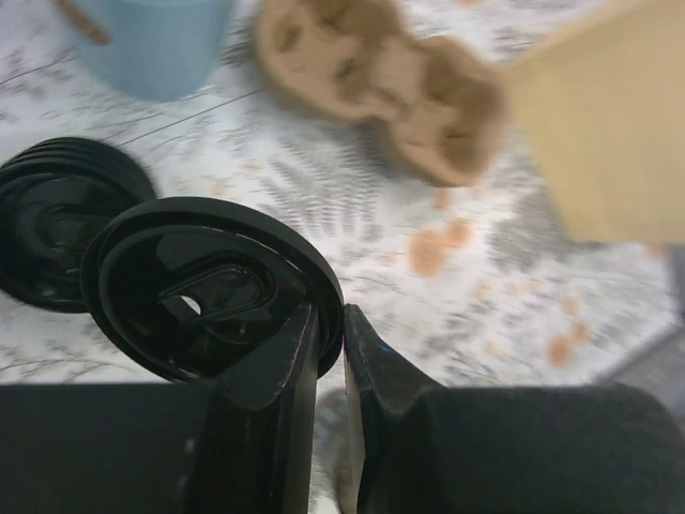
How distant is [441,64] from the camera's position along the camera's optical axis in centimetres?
33.3

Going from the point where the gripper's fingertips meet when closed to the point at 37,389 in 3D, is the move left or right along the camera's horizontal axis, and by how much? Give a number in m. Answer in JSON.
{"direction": "left", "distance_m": 0.023}

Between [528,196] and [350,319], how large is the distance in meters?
0.399

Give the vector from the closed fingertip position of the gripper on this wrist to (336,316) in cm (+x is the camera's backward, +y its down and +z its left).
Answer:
(0.9, 0.1, -0.2)

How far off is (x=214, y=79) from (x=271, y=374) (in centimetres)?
29.6

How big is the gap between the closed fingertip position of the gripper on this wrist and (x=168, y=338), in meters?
0.065

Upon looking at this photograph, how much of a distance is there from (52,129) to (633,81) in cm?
43.6

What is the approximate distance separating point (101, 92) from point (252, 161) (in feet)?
0.371

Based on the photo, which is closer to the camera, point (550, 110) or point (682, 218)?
point (682, 218)

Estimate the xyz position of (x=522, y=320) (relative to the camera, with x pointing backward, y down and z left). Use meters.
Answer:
(-0.459, 0.066, -0.207)

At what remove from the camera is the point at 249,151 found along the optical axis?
1.088ft

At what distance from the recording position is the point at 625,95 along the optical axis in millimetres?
344

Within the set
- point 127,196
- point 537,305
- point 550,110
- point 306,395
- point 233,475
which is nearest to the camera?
point 233,475

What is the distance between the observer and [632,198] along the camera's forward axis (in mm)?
391

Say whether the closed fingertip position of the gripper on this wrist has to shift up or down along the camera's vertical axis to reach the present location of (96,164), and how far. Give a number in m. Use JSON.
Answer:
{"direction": "up", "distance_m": 0.067}

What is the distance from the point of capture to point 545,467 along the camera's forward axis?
3.0cm

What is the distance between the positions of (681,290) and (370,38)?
57.1 cm

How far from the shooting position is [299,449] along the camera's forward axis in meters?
0.083

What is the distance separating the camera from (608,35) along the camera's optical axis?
32.6cm

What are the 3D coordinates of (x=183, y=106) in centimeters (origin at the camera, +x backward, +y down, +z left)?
(-31.0, -11.5, 11.2)

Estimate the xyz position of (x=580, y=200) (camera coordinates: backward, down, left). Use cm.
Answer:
(-43.8, -6.3, -26.0)

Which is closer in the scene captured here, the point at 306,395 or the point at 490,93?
the point at 306,395

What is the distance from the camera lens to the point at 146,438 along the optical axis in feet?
0.101

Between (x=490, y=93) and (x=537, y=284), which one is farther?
(x=537, y=284)

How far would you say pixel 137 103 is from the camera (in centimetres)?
29.8

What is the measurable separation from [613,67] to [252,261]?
1.180 feet

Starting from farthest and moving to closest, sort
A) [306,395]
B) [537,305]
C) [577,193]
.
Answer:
1. [537,305]
2. [577,193]
3. [306,395]
